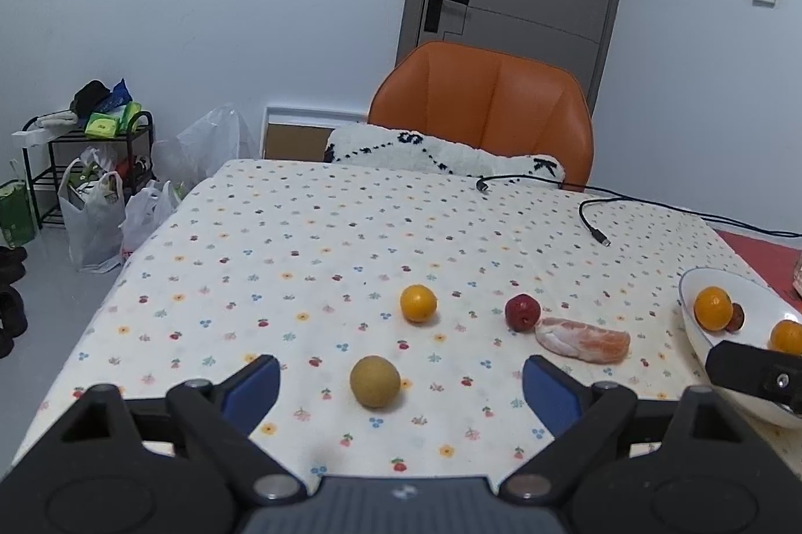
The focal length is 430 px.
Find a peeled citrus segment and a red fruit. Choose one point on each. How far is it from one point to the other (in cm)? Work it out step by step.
Peeled citrus segment: pixel (583, 340), depth ≈ 26.4 cm
Red fruit: pixel (522, 311), depth ≈ 28.6 cm
Difference in the image plane ≈ 4.3 cm
Depth difference = 28.6 − 26.4 = 2.2 cm
Total distance = √(difference in the image plane² + depth difference²) = √(4.3² + 2.2²) = 4.8 cm
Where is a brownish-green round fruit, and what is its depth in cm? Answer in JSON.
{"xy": [375, 382], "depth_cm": 21.1}
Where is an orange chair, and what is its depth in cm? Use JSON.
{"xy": [481, 109], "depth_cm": 90.4}
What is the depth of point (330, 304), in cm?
28.9
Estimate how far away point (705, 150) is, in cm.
106.5
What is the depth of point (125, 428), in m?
0.068
